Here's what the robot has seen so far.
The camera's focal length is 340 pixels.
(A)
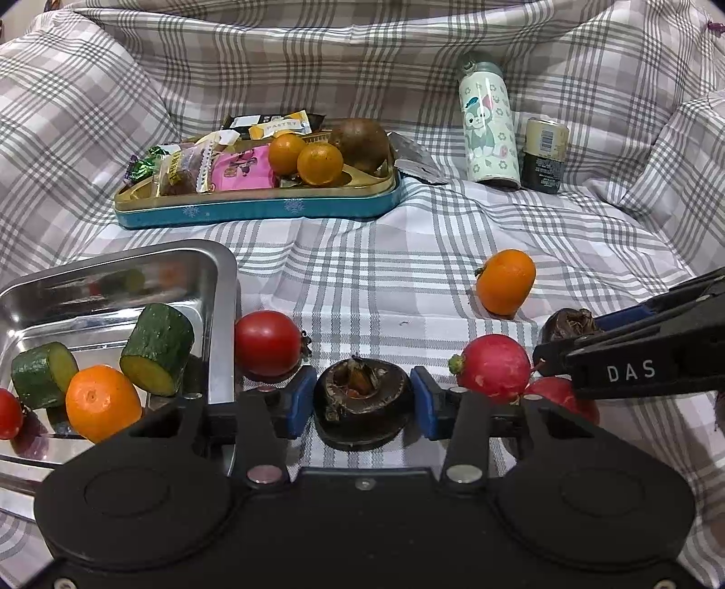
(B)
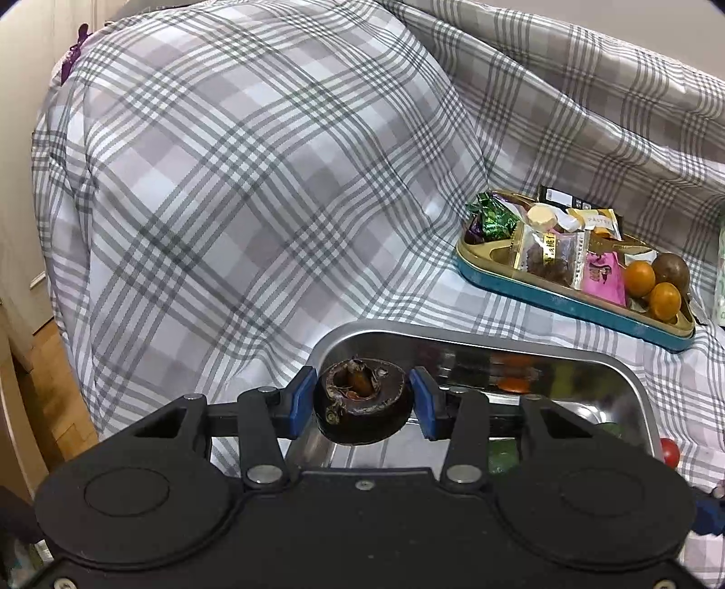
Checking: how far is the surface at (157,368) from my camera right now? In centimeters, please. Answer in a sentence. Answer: The camera sees the surface at (157,368) at a depth of 20.0 cm.
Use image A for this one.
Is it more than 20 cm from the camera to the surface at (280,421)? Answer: No.
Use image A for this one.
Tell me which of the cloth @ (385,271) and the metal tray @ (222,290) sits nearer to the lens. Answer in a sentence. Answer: Out of the cloth @ (385,271) and the metal tray @ (222,290), closest to the camera is the metal tray.
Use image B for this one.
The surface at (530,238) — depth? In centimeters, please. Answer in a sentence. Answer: The surface at (530,238) has a depth from the camera of 31.1 cm.
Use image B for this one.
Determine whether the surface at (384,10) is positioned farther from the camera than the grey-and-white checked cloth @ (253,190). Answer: Yes.
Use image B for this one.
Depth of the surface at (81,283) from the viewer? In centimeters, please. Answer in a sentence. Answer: The distance between the lens and the surface at (81,283) is 17.9 cm.
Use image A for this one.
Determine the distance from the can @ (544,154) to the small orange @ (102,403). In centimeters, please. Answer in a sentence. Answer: The 3D distance between the can @ (544,154) and the small orange @ (102,403) comes to 46.2 cm.
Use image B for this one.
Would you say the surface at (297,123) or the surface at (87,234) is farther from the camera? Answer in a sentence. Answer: Comparing the surface at (87,234) and the surface at (297,123), the more distant object is the surface at (297,123).
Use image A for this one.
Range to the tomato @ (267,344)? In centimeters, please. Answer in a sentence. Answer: Looking through the camera, the tomato @ (267,344) is about 15.3 cm away.
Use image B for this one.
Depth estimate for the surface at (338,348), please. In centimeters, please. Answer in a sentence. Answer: Looking through the camera, the surface at (338,348) is about 22.8 cm away.
